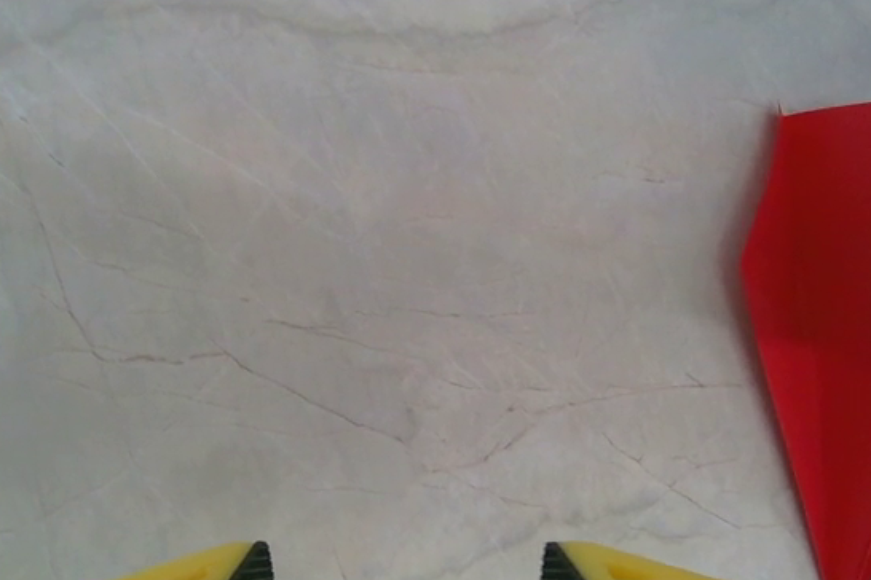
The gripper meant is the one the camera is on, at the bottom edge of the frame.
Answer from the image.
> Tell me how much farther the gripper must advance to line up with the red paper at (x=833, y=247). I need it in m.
0.162m.
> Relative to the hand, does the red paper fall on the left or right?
That's right.
